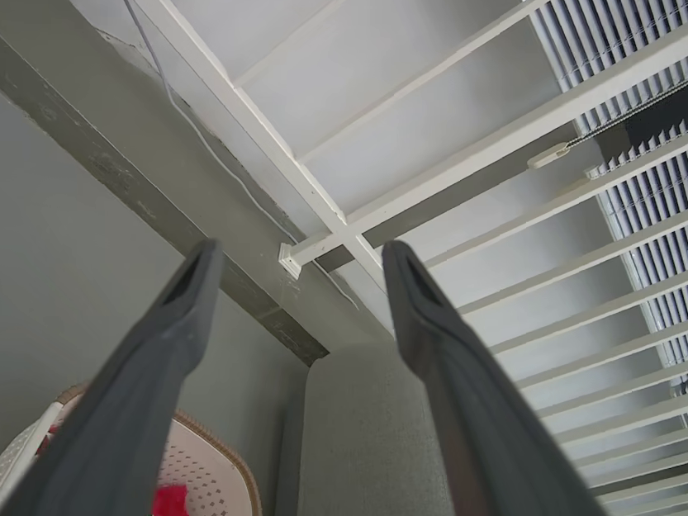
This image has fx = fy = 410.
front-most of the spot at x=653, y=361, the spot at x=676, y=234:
The spot at x=676, y=234
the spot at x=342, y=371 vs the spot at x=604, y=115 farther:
The spot at x=604, y=115
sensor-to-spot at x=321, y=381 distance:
28.7 in
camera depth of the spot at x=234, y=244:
31.3 in
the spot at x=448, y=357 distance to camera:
3.1 in
